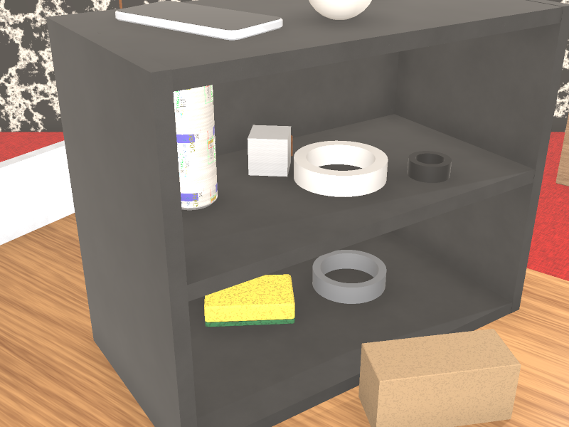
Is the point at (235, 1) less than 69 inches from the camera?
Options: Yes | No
Yes
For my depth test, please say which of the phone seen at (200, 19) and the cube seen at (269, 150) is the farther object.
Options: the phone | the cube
the cube
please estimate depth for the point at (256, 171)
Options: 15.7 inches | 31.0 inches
31.0 inches
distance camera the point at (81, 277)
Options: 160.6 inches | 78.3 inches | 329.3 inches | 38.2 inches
38.2 inches
